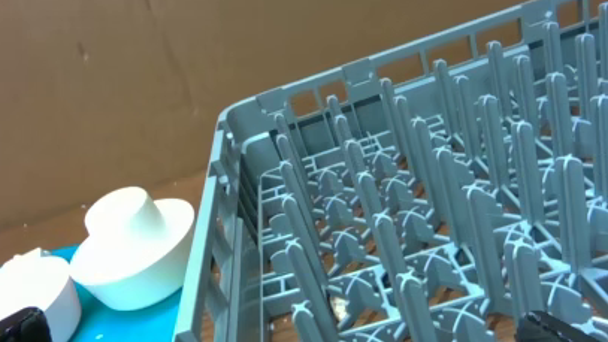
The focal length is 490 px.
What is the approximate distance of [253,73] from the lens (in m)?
0.59

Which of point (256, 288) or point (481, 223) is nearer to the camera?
point (481, 223)

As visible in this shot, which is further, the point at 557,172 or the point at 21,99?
the point at 21,99

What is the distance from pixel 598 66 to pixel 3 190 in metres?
0.73

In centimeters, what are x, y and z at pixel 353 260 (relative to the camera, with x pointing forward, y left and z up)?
(37.3, -3.7, -6.8)

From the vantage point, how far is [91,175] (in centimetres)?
65.2

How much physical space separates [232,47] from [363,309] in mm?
369

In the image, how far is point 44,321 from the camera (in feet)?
0.30

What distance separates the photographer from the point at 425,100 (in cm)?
49.6

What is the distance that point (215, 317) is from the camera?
0.906ft

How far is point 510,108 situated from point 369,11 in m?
0.20

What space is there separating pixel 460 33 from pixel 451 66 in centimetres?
3.4

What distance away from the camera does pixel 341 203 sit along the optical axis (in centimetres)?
41.7

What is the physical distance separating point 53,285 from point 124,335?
0.07m

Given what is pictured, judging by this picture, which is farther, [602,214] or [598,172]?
[598,172]

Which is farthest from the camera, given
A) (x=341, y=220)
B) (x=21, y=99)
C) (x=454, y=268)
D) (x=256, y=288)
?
(x=21, y=99)

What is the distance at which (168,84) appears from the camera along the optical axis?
0.59 meters

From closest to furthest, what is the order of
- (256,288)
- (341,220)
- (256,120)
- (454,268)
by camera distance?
(454,268), (256,288), (341,220), (256,120)

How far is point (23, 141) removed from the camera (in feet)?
2.05

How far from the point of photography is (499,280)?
0.973ft

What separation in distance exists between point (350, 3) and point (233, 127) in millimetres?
204

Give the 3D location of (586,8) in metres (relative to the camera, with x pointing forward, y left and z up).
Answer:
(0.486, -0.279, 0.162)

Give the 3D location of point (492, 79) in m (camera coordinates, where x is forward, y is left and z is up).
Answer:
(0.467, -0.179, 0.087)
